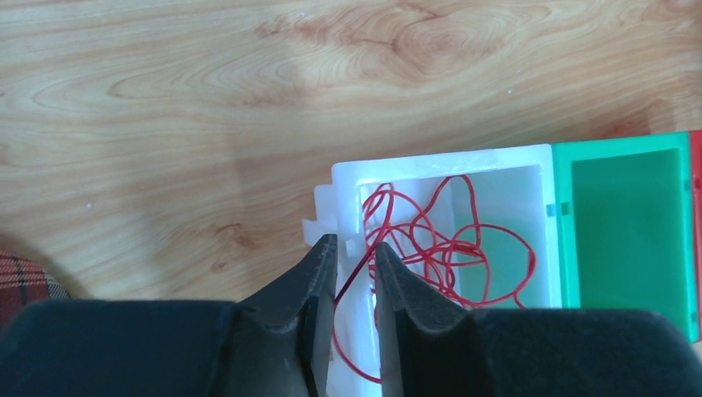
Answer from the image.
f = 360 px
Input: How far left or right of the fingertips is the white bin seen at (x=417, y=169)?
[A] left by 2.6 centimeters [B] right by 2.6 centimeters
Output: B
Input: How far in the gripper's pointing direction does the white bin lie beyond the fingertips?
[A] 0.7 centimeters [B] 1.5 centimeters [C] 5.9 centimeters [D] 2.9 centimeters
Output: D
